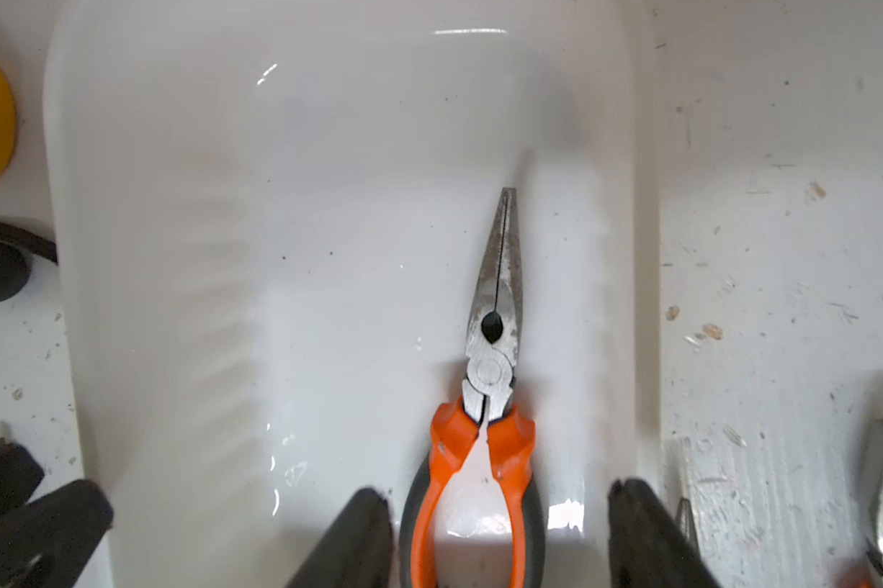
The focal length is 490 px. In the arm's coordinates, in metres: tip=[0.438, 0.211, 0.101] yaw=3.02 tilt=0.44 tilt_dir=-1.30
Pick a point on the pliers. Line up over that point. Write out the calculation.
Pliers: at (497, 306)
Spot straight below the gripper: (531, 372)
Error right in the image ≈ -0.012 m
Error up in the image ≈ 0.024 m
Image right, in the arm's axes = (cos(yaw), sin(yaw)) = (cos(3.02), sin(3.02)) = (-0.993, 0.121)
Image up, in the arm's axes = (-sin(yaw), cos(yaw)) = (-0.121, -0.993)
Move = error right × image right + error up × image up = -0.012 × (-0.993, 0.121) + 0.024 × (-0.121, -0.993) = (0.009, -0.025) m
New position = tip + move = (0.438, 0.211) + (0.009, -0.025) = (0.447, 0.186) m
Distance to move = √(0.009² + (-0.025)²) = 0.027 m
Lined up before the move (within 0.02 m)? 0.027 ≥ 0.02, so no
